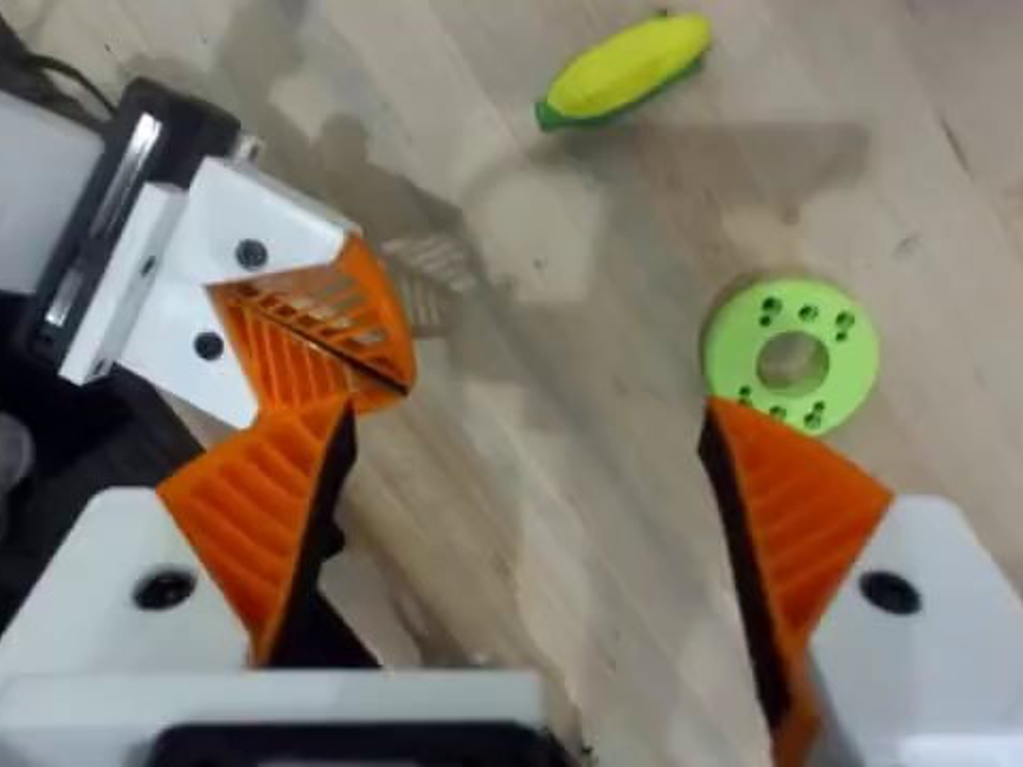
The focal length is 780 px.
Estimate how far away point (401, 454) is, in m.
0.48
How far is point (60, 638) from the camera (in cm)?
11.0
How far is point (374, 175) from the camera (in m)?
0.42
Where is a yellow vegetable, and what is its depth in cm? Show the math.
Location: (625, 69)
Opposite edges: (605, 40), (641, 103)
Apparent span = √((641 − 605)² + (103 − 40)²) = 73 px
Physical span ≈ 3.4 cm
Distance from the camera = focal length × physical span / apparent span = 780 × 3.4 / 73 = 36.3 cm
